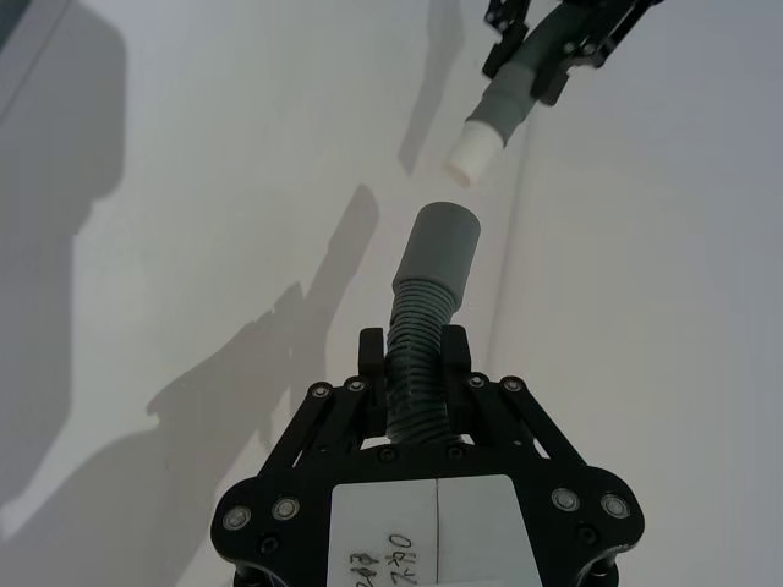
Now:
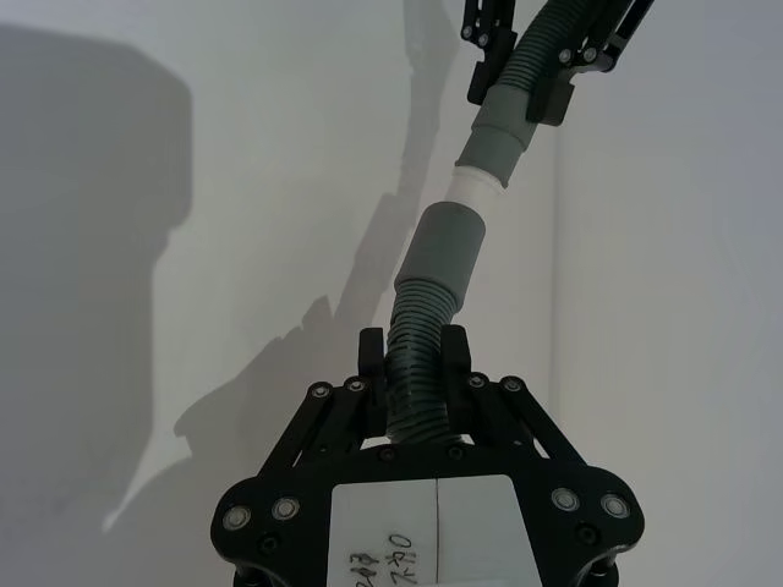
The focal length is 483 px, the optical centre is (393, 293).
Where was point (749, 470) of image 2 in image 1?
[636, 456]
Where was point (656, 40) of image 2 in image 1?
[629, 82]
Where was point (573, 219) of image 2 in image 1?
[532, 218]
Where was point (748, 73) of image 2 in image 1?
[695, 128]
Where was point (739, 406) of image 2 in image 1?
[639, 401]
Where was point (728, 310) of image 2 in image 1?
[645, 320]
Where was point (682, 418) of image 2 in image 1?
[591, 406]
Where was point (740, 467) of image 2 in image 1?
[630, 453]
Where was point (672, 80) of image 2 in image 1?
[636, 118]
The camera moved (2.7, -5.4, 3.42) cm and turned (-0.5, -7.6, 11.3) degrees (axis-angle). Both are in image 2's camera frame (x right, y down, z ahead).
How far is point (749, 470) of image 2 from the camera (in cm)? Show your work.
In image 1: (636, 456)
Lens distortion: small
Without the rotation = (636, 456) rotated by (0.5, 7.6, -11.3) degrees = (752, 404)
Shift in y = 404 - 470 = -66 px
Pixels from centre = 404 - 293 = 111 px
Depth = (focal length * move down - pixels from centre * move ahead) / shift = (483 * (-5.4) - 111 * 3.42) / (-66) = (-2608.2 - 379.62) / (-66) = -2987.82 / (-66) = 45.3 cm
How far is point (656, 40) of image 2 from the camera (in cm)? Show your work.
In image 1: (629, 82)
Lens distortion: small
Without the rotation = (629, 82) rotated by (0.5, 7.6, -11.3) degrees = (663, 9)
Shift in y = 9 - 40 = -31 px
Pixels from centre = 9 - 293 = -284 px
Depth = (focal length * move down - pixels from centre * move ahead) / shift = (483 * (-5.4) - (-284) * 3.42) / (-31) = (-2608.2 - (-971.28)) / (-31) = -1636.92 / (-31) = 52.8 cm
